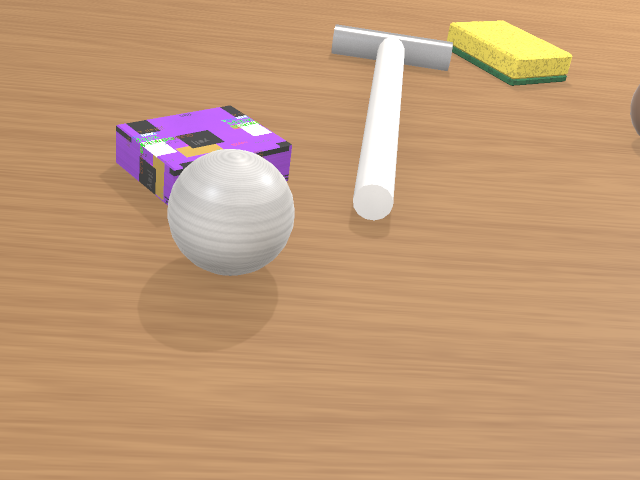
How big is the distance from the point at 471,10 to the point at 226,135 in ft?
1.831

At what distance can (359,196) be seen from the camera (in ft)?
1.739

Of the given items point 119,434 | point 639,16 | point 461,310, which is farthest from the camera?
point 639,16

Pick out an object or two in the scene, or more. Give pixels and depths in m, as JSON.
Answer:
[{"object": "ball", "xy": [231, 212], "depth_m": 0.424}, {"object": "hammer", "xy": [384, 106], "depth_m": 0.641}]

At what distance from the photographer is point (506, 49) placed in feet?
2.631

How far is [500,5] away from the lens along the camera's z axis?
1.056 meters

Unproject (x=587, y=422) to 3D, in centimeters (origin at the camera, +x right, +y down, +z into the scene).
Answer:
(12.3, 8.4, 39.6)

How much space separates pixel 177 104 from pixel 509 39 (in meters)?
0.349

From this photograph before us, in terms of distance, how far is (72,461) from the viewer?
1.109 ft

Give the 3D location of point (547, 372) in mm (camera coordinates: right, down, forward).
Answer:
(112, 65, 425)

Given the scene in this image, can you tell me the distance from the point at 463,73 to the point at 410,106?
11.9 centimetres

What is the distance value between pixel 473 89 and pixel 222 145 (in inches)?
12.44

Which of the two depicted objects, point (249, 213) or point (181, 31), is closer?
point (249, 213)

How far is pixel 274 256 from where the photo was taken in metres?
0.451

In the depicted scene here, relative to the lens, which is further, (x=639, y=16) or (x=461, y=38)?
(x=639, y=16)

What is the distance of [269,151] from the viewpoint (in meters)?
0.548

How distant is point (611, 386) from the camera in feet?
1.384

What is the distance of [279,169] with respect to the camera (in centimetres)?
56.1
